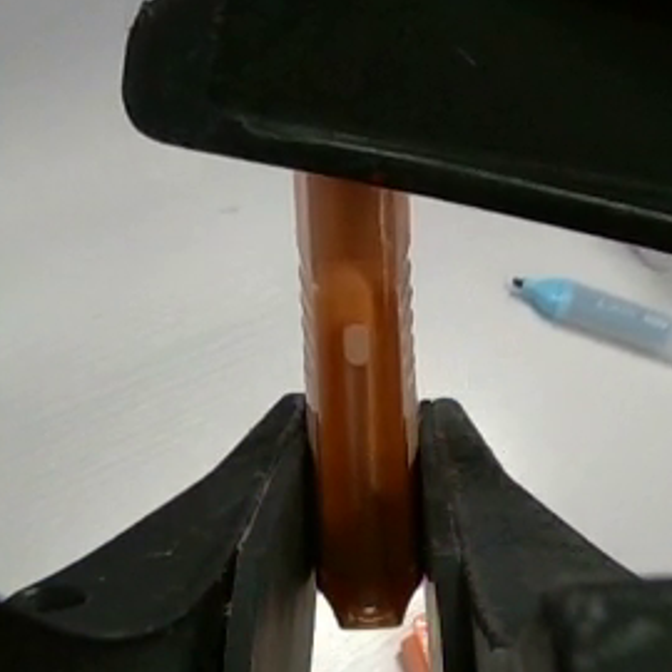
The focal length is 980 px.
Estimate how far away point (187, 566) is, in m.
0.082
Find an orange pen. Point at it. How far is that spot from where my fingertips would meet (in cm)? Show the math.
Where the fingertips would meet: at (371, 414), depth ≈ 14.9 cm
Orange pen: at (349, 225), depth ≈ 10.9 cm
Ahead = object depth - fingertip depth = 10.9 - 14.9 = -4.0 cm
Right of the fingertips ≈ -0.1 cm
Down from the fingertips ≈ -2.5 cm
Distance = √(ahead² + right² + down²) = √((-4.0)² + (-0.1)² + (-2.5)²) = 4.7 cm
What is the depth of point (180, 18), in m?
0.093
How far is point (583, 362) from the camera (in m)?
0.493
